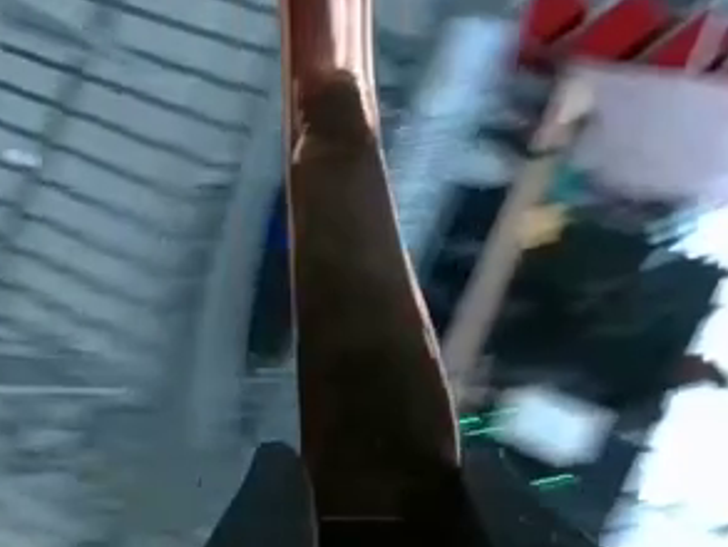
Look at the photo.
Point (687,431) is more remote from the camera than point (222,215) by 278 centimeters.
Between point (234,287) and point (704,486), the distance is 311 centimeters.
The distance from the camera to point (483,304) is 241 centimeters.
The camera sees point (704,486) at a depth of 296 centimeters.
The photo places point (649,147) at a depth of 332 centimeters.
